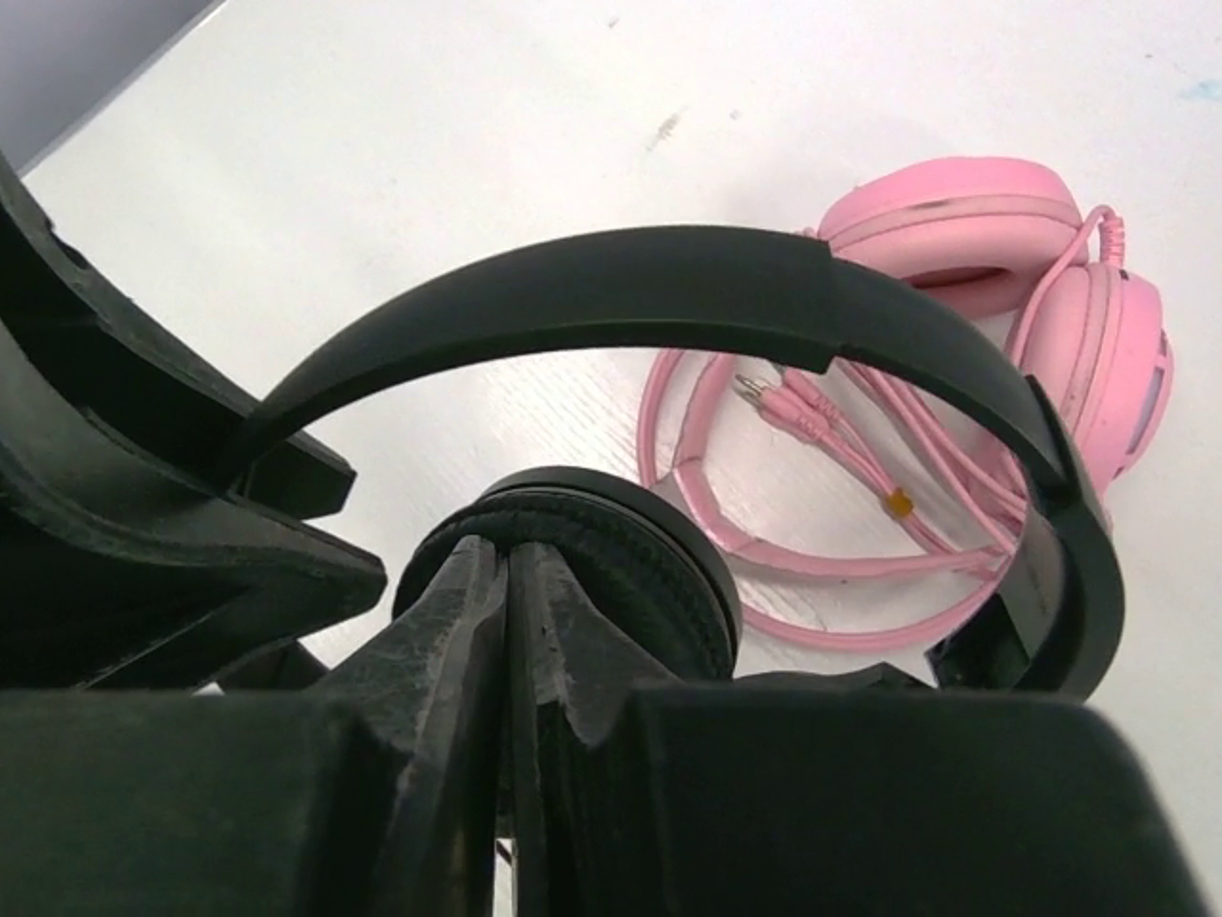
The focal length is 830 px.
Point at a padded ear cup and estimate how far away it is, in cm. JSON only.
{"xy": [963, 224], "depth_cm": 30.6}
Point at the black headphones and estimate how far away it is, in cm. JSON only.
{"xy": [608, 287], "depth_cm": 9.7}
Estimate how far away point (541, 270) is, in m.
0.103
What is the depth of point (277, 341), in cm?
45.5
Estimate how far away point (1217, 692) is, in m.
0.347
